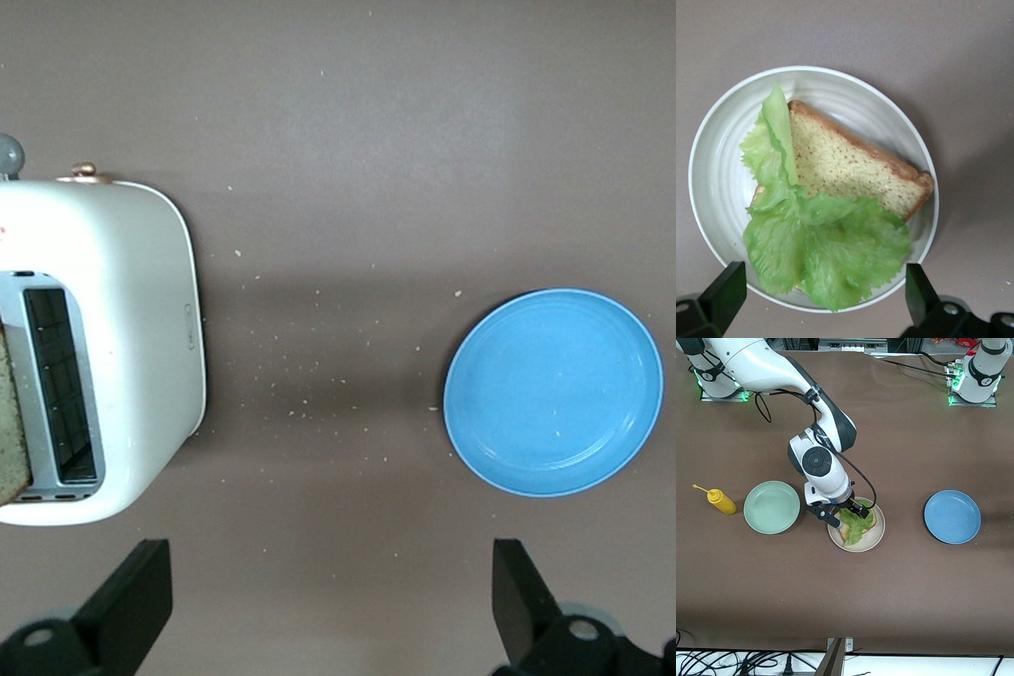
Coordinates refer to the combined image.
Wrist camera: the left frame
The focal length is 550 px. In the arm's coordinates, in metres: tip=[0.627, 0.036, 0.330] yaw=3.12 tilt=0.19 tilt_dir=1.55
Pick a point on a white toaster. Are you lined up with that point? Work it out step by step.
White toaster: pixel (124, 323)
Where the gripper would land: (354, 309)
Gap right in the image: about -0.138 m
Gap up in the image: about 0.028 m (measured in the arm's xy plane; from this camera angle, the point appears below the landing spot)
Image right, in the arm's axes = (cos(yaw), sin(yaw)) = (cos(3.12), sin(3.12)) = (-1.000, 0.022)
Image up, in the arm's axes = (-sin(yaw), cos(yaw)) = (-0.022, -1.000)
Move = gap right * image right + gap up * image up = -0.138 * (-1.000, 0.022) + 0.028 * (-0.022, -1.000) = (0.137, -0.031) m
Goal = tip + move = (0.627, 0.036) + (0.137, -0.031) = (0.764, 0.005) m
Length of the move = sqrt(0.137^2 + (-0.031)^2) = 0.140 m
Lined up (within 0.02 m)? 0.140 >= 0.02, so no
